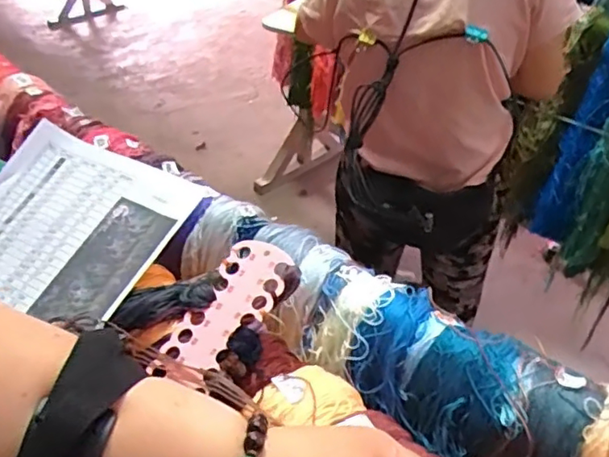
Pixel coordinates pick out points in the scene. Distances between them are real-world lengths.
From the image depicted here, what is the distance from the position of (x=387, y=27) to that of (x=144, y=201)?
617 millimetres

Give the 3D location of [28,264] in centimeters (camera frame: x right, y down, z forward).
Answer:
(-24.5, 3.2, 51.4)

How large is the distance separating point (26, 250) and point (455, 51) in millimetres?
716

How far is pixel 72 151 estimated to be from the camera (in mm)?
583

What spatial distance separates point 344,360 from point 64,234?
28.8cm

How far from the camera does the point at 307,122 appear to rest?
7.739 ft

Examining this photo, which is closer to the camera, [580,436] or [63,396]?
[63,396]

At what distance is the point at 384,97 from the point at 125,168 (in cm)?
55.6

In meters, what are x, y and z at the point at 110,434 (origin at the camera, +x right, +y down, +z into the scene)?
(-0.089, 0.094, 0.265)

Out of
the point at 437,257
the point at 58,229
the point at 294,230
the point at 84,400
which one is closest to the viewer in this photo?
the point at 84,400

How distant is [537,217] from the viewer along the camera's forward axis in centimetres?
168.5

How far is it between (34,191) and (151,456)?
388 mm

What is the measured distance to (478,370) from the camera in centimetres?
51.2

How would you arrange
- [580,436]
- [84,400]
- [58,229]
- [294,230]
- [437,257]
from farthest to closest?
[437,257] > [294,230] > [58,229] > [580,436] > [84,400]

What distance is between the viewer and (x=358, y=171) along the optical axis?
1052 millimetres

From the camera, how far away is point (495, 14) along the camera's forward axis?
3.008ft

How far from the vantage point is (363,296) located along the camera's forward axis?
1.888 ft

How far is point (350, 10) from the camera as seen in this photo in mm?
984

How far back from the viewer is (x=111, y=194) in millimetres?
541

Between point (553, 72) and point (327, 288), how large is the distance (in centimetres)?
72.7

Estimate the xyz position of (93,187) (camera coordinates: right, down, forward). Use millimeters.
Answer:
(-201, -39, 550)

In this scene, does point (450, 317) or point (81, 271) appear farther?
point (450, 317)

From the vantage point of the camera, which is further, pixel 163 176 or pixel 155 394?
pixel 163 176
